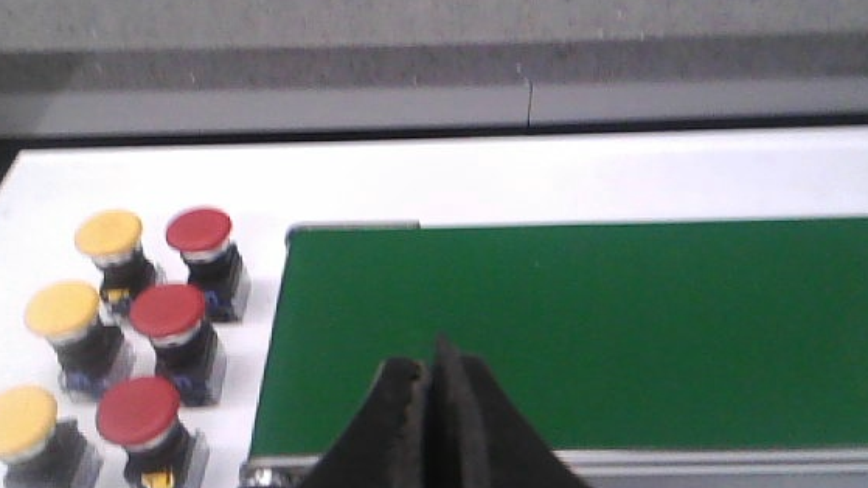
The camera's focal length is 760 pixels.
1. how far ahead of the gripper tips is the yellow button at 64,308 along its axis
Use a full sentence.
The forward offset of the yellow button at 64,308 from the gripper's fingertips along the tool axis is 276 mm.
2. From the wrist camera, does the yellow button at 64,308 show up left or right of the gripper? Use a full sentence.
The yellow button at 64,308 is positioned to the gripper's left.
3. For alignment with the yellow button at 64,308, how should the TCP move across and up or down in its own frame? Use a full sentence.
The in-plane displacement from the gripper axis to the yellow button at 64,308 amounts to 190 mm to the left and 109 mm down.
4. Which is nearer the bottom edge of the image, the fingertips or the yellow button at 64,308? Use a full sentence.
The fingertips are closer to the bottom edge than the yellow button at 64,308.
